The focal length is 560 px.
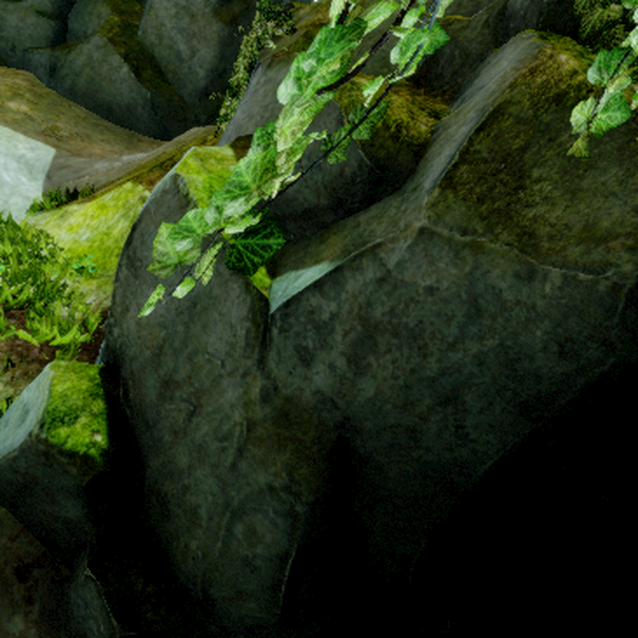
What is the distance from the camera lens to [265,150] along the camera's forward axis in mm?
1556

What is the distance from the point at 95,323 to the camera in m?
5.59

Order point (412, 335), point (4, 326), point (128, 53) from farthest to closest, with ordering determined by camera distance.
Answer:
1. point (128, 53)
2. point (4, 326)
3. point (412, 335)

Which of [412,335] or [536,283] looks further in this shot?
[412,335]

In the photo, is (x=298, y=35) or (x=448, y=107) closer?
(x=448, y=107)

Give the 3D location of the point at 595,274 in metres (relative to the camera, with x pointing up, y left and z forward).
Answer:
(0.22, -1.26, 2.74)

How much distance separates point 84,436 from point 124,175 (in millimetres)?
6159

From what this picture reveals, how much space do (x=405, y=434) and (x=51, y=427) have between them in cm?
240

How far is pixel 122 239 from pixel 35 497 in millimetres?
3477

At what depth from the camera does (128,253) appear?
4.32 meters

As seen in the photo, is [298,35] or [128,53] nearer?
[298,35]

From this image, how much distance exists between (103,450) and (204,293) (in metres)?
1.33

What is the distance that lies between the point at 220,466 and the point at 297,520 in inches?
25.3

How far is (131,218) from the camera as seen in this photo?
22.4ft

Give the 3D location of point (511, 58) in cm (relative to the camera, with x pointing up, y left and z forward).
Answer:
(174, -126, 372)

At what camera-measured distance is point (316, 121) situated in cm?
377

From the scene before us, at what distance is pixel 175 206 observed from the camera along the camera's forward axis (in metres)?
4.04

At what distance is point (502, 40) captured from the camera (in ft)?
14.9

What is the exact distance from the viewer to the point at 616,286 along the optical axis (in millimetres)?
2701

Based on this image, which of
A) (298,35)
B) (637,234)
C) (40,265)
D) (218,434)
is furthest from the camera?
(298,35)

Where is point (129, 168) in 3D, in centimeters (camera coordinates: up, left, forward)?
(265, 331, 925)

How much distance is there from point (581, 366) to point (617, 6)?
2.49 m

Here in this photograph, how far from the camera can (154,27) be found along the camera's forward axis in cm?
1270
